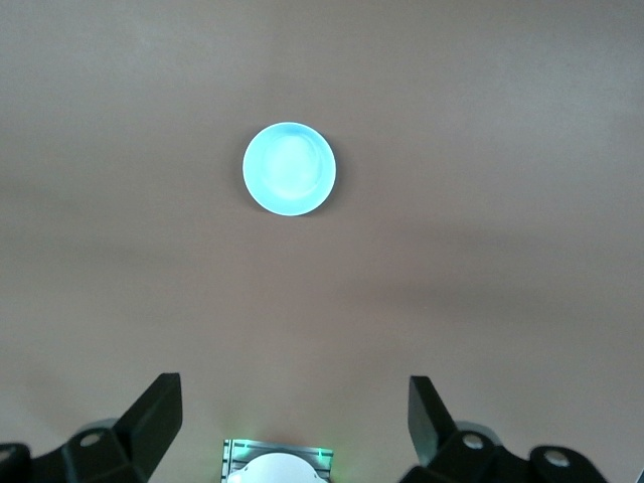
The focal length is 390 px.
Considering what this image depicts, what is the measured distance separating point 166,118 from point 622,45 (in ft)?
1.98

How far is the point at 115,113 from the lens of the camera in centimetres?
51.7

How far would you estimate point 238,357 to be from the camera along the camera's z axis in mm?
634

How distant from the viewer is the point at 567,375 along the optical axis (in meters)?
0.65

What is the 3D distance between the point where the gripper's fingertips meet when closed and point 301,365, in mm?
497

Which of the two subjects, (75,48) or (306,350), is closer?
(75,48)

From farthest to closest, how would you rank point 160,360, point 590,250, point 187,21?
point 160,360
point 590,250
point 187,21

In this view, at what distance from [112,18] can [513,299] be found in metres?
0.68

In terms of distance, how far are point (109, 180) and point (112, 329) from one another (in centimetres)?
23.9

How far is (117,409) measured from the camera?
0.66 metres

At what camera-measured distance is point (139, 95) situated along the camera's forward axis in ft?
1.68

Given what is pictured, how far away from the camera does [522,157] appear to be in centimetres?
54.1

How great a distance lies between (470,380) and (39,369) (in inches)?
28.20

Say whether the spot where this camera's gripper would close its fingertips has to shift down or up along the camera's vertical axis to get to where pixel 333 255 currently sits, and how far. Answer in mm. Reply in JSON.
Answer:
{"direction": "up", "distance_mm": 42}

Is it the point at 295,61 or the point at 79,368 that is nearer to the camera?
the point at 295,61

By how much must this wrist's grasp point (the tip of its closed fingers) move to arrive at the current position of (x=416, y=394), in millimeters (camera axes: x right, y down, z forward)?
(43, -7, -29)

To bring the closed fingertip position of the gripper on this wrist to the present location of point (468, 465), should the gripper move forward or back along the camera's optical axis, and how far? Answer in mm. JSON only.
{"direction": "back", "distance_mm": 69}

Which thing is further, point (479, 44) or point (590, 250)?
point (590, 250)

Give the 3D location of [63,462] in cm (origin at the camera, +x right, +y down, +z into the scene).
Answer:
(-6.6, 5.6, 9.8)

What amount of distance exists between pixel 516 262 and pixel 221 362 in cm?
49.1

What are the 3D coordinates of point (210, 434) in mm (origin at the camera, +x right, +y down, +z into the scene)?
(-200, 337, 681)

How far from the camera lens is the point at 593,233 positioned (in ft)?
1.89

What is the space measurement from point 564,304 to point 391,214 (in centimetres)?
31.5

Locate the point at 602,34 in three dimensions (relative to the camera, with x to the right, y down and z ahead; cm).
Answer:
(35.6, -26.7, 49.5)

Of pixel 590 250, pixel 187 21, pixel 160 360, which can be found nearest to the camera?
pixel 187 21

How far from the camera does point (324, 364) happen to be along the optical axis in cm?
63.9

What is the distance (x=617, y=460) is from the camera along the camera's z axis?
704 mm
